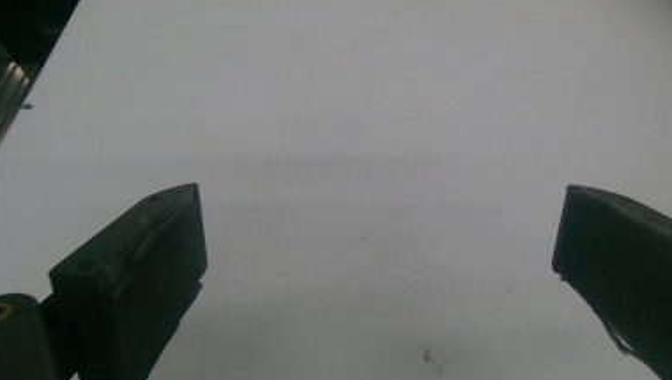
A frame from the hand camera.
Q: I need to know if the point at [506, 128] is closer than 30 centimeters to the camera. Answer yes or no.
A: Yes
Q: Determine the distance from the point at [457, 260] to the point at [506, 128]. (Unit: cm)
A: 8.2
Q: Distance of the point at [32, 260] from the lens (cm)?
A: 12.5
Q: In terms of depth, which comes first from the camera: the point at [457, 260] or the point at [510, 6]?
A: point at [457, 260]
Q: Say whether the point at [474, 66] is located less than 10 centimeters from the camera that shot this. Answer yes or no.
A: No
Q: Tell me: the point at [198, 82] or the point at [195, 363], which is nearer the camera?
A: point at [195, 363]
